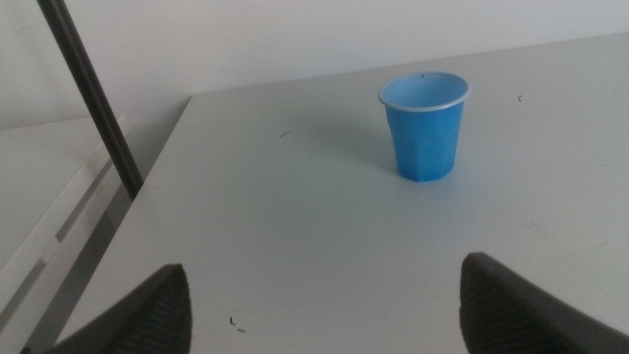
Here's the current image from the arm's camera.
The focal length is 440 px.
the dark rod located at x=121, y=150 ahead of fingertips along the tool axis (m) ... 0.317
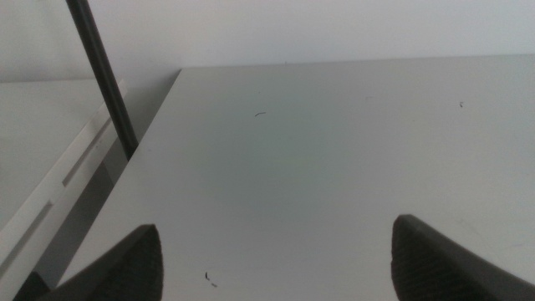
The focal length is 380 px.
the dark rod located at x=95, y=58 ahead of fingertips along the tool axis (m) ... 0.303
